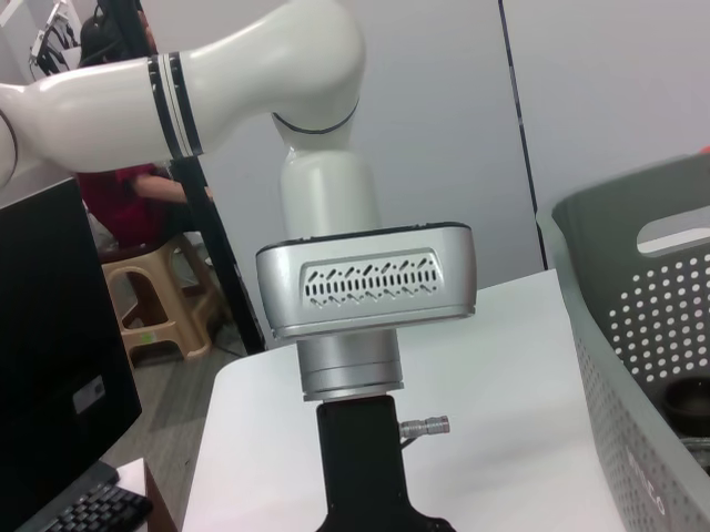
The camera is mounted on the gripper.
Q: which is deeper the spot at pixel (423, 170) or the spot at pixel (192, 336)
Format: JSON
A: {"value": "spot at pixel (192, 336)"}
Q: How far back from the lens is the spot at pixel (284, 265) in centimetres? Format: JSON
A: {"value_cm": 34.1}
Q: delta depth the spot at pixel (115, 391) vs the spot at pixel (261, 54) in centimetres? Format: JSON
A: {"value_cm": 51.4}
